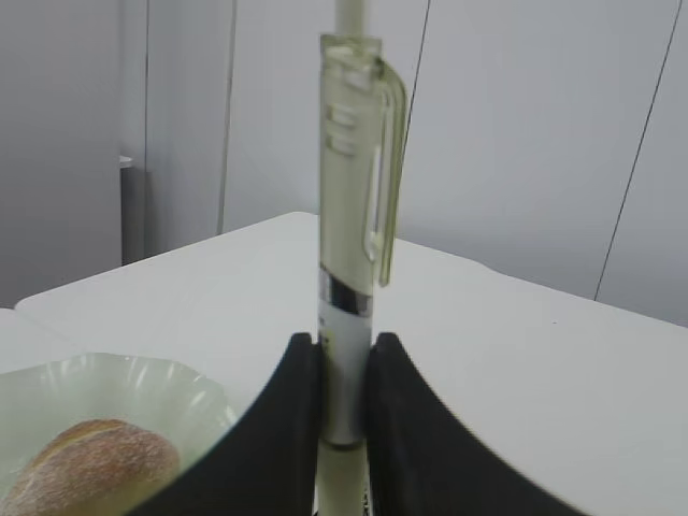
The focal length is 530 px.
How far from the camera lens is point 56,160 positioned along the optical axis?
45.55 inches

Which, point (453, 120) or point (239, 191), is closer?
point (453, 120)

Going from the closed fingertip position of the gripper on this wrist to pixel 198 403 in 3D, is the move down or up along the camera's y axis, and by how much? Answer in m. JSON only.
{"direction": "down", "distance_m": 0.113}

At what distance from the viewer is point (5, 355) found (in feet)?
1.80

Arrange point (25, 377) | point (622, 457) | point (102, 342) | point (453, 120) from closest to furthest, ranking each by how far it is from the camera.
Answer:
point (25, 377), point (622, 457), point (102, 342), point (453, 120)

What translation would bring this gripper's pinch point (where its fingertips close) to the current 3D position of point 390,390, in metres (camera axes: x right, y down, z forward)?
(0.009, 0.001, -0.031)

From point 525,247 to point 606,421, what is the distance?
462mm

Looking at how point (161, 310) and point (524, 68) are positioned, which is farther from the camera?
point (524, 68)

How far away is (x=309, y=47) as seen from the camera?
3.455 feet

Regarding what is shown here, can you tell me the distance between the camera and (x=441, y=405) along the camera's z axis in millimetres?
86

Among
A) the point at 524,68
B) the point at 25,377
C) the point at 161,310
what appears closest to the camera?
the point at 25,377

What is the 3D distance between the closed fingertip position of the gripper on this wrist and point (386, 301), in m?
0.65

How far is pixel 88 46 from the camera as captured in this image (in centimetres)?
113.0

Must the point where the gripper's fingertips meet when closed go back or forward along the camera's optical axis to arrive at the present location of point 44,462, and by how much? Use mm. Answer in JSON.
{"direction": "forward", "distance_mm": 221}

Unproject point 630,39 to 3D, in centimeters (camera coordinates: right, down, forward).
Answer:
(42.8, -29.8, 80.1)

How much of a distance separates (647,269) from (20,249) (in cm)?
123.4

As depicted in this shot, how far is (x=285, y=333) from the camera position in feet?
2.11

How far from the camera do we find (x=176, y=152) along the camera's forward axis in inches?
54.09

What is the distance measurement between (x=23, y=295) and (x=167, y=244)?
1.285 feet

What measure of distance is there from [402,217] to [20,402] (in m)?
0.76

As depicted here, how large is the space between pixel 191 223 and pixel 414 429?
1.40m

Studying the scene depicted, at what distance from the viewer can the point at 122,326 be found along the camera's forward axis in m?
0.63

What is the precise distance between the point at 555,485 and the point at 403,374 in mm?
432

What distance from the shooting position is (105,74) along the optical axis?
1.18 metres

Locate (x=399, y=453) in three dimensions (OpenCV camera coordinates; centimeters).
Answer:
(0.7, 3.0, 7.3)

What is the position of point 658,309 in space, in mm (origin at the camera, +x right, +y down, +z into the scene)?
(516, 119, 879)

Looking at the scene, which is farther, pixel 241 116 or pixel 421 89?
pixel 241 116
